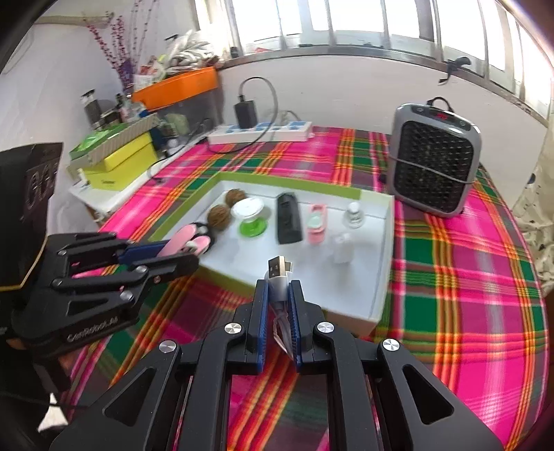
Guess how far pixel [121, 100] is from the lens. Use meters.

0.686 m

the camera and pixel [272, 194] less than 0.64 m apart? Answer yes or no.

Yes

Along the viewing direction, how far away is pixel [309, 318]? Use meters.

0.086 m

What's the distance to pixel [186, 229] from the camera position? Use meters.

0.155 m

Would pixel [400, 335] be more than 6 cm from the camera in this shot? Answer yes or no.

Yes

